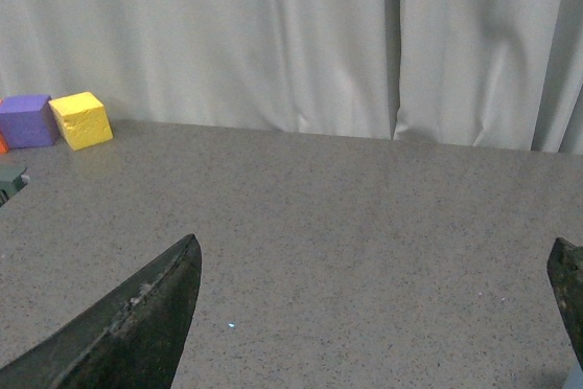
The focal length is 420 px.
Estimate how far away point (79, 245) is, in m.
0.460
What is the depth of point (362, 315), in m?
0.403
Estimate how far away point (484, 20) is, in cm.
57.9
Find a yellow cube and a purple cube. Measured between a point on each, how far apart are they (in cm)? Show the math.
Yellow cube: pixel (82, 119), depth ≈ 60.4 cm
Purple cube: pixel (27, 119), depth ≈ 59.4 cm
Gap across the image ≈ 7.3 cm
Depth gap = 60.4 - 59.4 = 1.0 cm
Distance = √(gap across the image² + depth gap²) = √(7.3² + 1.0²) = 7.4 cm
